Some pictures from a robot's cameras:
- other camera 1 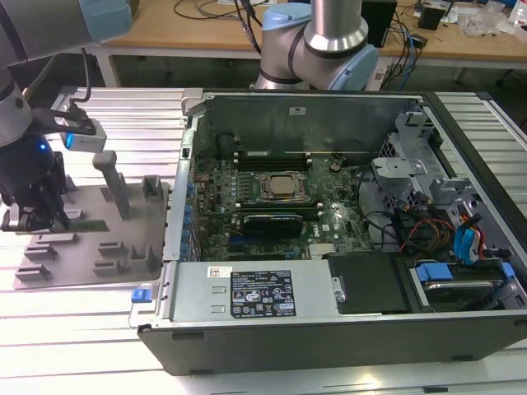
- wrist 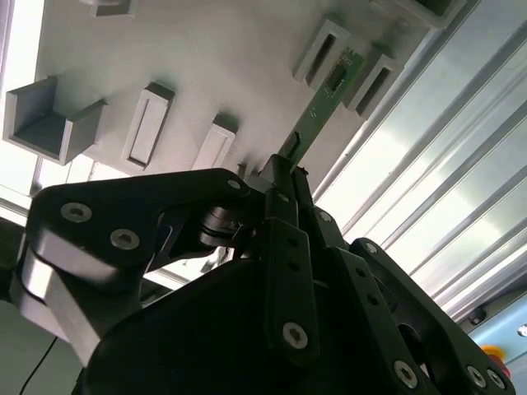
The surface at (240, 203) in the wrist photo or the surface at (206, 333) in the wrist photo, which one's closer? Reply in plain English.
The surface at (206, 333) in the wrist photo is the nearer one.
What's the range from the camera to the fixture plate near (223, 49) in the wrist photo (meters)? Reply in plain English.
I'd say 0.197 m.
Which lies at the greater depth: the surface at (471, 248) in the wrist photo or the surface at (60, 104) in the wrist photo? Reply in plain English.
The surface at (471, 248) in the wrist photo is deeper.
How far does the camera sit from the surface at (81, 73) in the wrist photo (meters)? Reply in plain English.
It's roughly 0.209 m from the lens.
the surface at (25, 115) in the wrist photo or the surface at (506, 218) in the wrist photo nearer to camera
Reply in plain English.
It looks like the surface at (25, 115) in the wrist photo is nearer.
